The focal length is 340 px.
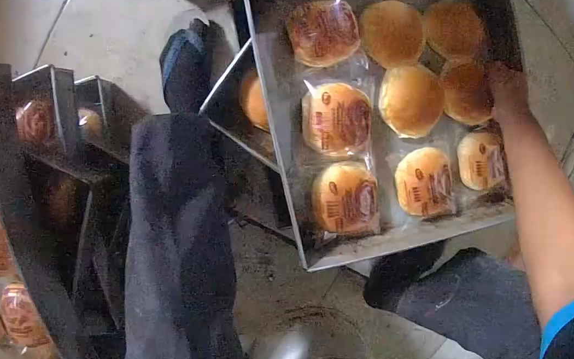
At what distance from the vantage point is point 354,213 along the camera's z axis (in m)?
0.473

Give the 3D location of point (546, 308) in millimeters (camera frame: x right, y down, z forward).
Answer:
(253, 115, 236)

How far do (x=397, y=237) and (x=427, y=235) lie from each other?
5.0cm

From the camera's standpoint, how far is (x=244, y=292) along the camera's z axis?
0.664m

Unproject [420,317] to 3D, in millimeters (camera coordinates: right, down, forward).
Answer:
(236, 238, 523)

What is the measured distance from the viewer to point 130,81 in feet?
1.873

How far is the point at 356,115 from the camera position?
0.448 meters

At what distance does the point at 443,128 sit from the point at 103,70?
2.026 feet

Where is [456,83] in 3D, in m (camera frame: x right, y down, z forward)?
(0.262, -0.162, 0.471)

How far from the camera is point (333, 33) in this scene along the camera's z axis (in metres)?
0.419

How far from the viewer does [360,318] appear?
2.371 feet

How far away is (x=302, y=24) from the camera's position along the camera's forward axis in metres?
0.414

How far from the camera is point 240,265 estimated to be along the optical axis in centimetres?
66.5

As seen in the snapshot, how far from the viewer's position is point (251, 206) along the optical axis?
64.2 cm
